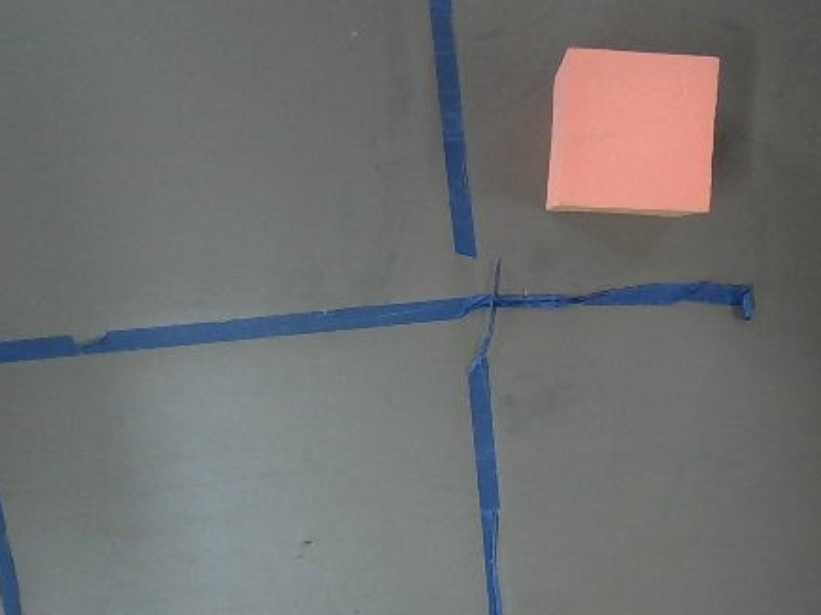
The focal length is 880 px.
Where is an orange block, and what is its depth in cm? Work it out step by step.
Location: (635, 112)
Edges: (553, 128), (713, 138)
Size in pixels = √((713 - 553)² + (138 - 128)²) = 160 px
Actual size ≈ 6.4 cm
Depth = focal length · actual size / size in pixels = 880 · 6.4 / 160 = 35.2 cm
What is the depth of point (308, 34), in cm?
38.8
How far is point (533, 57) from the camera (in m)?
0.394
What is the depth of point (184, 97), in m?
0.392
